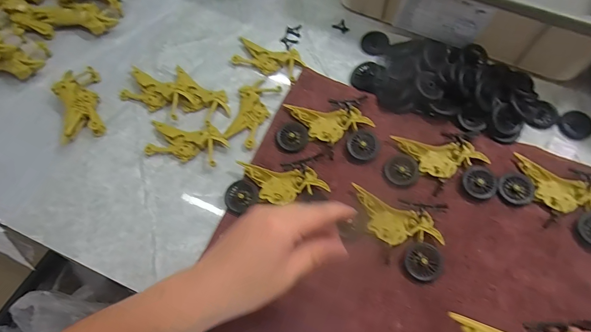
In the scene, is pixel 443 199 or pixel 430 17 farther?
pixel 430 17

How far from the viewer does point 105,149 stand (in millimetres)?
423

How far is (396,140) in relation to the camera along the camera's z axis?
15.88 inches

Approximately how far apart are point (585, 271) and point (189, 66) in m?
0.52

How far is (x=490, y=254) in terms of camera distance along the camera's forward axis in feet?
1.16

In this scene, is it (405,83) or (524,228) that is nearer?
(524,228)

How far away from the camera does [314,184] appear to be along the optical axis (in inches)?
14.92

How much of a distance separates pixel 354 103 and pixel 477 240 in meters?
0.20

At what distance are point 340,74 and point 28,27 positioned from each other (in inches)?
17.75

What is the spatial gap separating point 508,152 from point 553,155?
0.163 feet

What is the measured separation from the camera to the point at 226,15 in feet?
1.67

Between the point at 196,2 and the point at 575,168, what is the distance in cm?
54.0

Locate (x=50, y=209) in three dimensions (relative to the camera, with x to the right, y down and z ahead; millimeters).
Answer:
(-287, 52, 394)

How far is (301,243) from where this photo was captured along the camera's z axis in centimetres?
26.4

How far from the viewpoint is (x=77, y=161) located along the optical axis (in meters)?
0.41

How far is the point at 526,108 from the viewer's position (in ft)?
1.35

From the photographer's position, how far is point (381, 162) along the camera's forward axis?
0.39m

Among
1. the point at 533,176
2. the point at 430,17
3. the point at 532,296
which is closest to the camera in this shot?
the point at 532,296

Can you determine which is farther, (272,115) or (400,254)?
(272,115)

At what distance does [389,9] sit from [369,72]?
9.7cm

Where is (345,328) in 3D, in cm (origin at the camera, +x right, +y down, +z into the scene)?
(4.8, 15.9, 32.7)

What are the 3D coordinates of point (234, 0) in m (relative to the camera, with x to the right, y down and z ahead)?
(-0.092, -0.250, 0.524)

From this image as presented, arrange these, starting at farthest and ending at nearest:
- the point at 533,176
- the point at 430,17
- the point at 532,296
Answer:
the point at 430,17 > the point at 533,176 > the point at 532,296
